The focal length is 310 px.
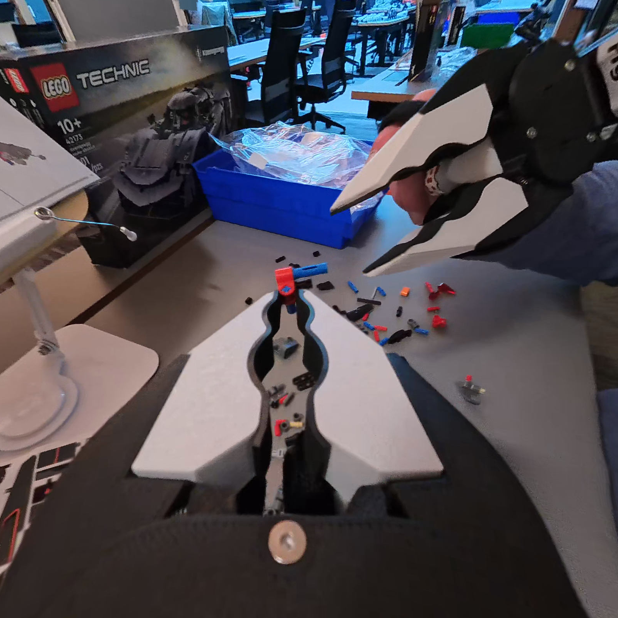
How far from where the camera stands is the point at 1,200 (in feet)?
0.771

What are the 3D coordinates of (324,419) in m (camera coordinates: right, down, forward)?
(0.003, 0.026, 0.073)

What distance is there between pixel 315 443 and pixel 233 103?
73.7 centimetres

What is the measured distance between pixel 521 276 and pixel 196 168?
1.746 ft

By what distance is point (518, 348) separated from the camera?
37.0 cm

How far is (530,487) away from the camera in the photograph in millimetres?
261

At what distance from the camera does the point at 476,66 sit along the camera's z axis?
0.176 metres

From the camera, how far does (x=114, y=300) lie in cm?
43.6

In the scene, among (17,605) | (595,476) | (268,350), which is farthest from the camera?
(595,476)

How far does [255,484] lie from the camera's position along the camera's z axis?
257 mm

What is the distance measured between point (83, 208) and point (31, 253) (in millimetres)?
72

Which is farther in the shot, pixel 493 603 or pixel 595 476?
pixel 595 476

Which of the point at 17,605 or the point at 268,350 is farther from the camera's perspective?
the point at 268,350

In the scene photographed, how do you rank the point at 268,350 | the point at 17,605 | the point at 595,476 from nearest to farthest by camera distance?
1. the point at 17,605
2. the point at 268,350
3. the point at 595,476

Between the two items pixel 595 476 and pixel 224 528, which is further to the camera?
pixel 595 476

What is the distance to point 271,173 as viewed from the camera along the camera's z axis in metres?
0.504

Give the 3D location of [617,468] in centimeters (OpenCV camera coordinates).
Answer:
(25.1, 13.2, 26.6)

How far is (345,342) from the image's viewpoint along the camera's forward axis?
100 millimetres

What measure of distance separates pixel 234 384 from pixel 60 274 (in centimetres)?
55.9

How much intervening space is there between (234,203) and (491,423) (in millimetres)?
489

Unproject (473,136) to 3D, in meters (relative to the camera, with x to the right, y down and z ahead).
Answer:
(0.086, -0.091, 0.178)

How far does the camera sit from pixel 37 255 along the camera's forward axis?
0.815 ft

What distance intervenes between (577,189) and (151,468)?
40.3cm
